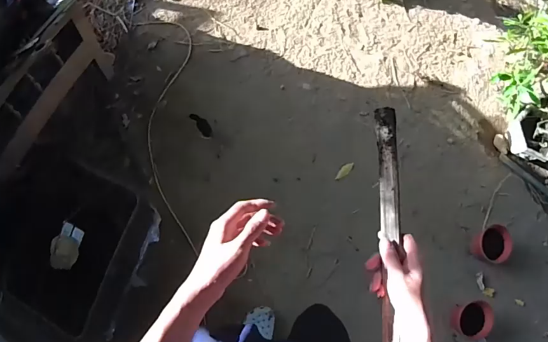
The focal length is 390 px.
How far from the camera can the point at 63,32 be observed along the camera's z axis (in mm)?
1179

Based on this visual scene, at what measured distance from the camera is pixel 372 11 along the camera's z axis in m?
1.806

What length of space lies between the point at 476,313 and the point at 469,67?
46.63 inches

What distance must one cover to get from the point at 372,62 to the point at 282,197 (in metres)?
0.765

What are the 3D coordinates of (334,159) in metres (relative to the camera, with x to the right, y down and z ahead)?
(0.255, -0.047, 1.637)

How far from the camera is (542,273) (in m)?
1.454

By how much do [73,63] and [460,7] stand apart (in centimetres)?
193.7

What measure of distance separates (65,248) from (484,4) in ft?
7.423

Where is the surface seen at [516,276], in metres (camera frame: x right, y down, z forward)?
(1.057, 0.483, 1.453)

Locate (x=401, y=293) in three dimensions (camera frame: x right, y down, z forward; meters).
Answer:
(0.165, 0.164, 0.485)

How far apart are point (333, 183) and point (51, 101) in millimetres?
1165

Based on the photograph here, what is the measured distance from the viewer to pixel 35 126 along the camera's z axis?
1.240m

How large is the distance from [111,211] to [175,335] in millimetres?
904

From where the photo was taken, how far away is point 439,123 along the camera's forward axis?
1.662m

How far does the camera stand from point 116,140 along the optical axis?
1539 mm

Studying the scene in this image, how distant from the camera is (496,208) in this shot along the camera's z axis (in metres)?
1.536

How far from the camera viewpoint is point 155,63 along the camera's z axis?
5.596 ft

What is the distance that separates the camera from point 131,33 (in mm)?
1764
